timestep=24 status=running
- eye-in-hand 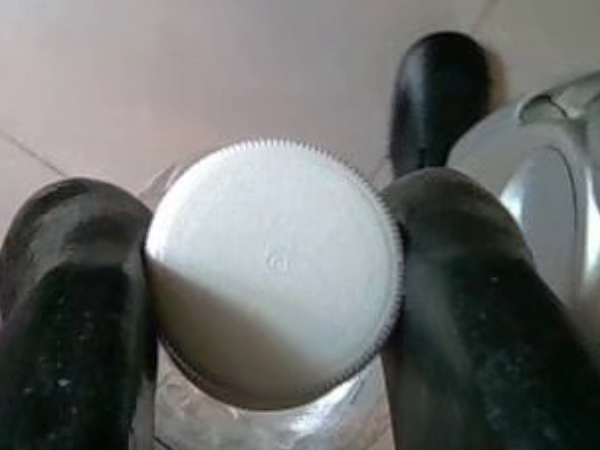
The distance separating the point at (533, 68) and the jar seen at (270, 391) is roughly 58.6 cm.
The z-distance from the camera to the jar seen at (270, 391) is 8.2 cm.
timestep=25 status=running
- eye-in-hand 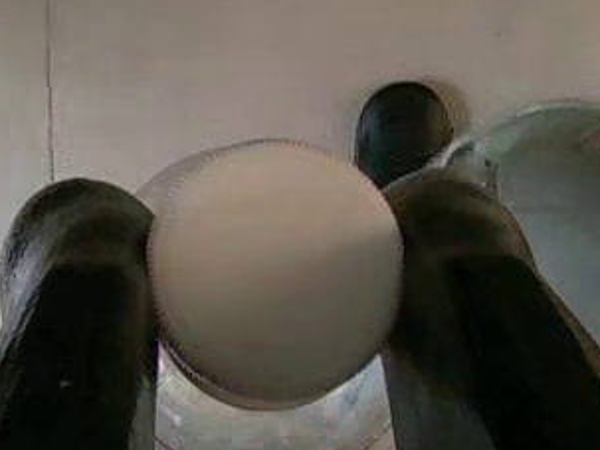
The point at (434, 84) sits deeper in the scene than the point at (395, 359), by 54.2 cm.
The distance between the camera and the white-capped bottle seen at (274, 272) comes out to 8.5 cm.
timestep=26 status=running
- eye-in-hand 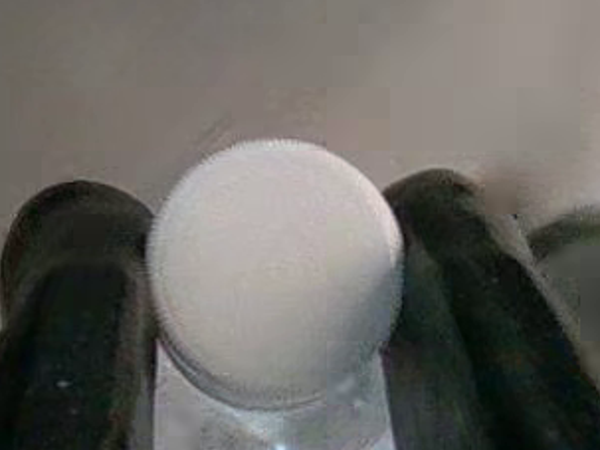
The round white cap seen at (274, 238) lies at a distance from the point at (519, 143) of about 61.6 cm.
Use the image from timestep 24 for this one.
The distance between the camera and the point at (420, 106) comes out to 61.4 cm.
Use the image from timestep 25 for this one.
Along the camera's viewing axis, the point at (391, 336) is 9.0 cm out.
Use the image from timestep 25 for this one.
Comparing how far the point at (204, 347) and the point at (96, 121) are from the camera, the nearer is the point at (204, 347).
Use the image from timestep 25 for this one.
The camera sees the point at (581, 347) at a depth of 7.2 cm.
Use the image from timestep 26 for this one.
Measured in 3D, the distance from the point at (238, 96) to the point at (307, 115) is 6.8 cm.
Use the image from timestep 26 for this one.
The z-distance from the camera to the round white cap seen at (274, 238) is 8.6 cm.
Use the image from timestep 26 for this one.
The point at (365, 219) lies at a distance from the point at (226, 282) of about 1.7 cm.
